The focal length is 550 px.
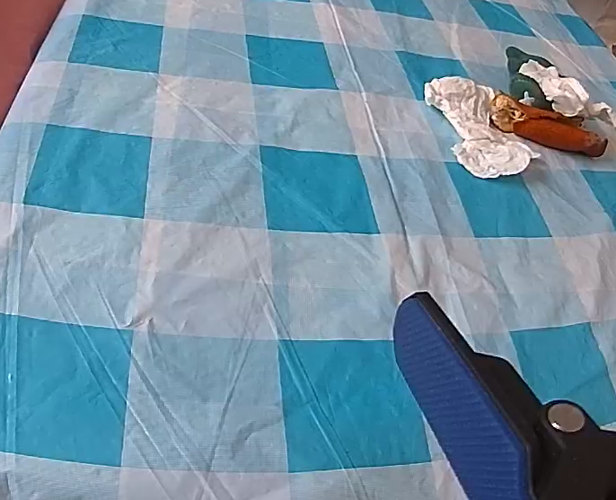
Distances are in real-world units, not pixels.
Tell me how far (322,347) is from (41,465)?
0.11 meters

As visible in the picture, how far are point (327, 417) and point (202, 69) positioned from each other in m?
0.22

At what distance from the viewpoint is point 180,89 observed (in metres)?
0.29

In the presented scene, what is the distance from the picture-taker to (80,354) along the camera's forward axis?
18.8 centimetres

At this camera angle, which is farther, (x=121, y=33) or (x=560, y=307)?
(x=121, y=33)

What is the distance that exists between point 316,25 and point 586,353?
28.1 cm

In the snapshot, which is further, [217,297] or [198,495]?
[217,297]

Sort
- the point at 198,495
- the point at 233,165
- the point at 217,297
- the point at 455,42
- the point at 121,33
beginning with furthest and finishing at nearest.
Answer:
the point at 455,42
the point at 121,33
the point at 233,165
the point at 217,297
the point at 198,495

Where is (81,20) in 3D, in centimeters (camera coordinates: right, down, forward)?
(-14.4, -14.8, 31.3)

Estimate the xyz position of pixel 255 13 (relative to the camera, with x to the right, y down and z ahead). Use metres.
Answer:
(-0.033, -0.168, 0.368)

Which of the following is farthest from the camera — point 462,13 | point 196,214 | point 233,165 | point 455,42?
point 462,13

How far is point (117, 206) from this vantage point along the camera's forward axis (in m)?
0.23

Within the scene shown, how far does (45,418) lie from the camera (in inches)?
6.64

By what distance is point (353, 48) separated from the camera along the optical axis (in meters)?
0.36

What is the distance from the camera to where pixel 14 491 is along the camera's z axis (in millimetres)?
151

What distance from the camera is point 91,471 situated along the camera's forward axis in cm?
16.2

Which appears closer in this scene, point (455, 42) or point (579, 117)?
point (579, 117)

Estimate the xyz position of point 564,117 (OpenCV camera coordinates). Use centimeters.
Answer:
(17.6, -7.8, 33.6)

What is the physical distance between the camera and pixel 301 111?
1.013ft

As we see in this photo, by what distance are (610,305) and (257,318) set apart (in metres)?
0.19

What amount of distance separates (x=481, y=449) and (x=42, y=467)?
5.44 inches

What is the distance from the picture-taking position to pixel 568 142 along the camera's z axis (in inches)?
13.29

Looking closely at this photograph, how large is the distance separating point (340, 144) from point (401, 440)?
163 mm
